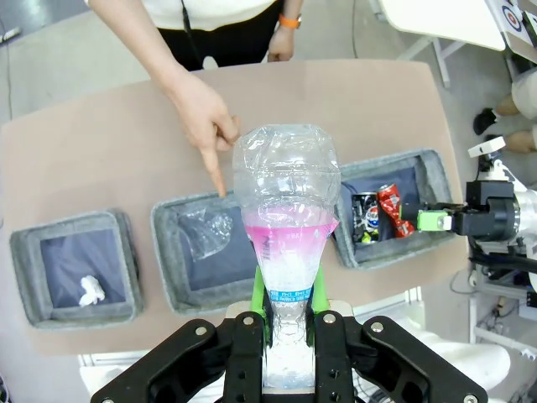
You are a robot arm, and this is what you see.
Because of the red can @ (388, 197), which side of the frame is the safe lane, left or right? left
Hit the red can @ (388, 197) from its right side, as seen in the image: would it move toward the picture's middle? yes
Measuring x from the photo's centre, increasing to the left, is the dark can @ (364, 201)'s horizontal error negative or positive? negative
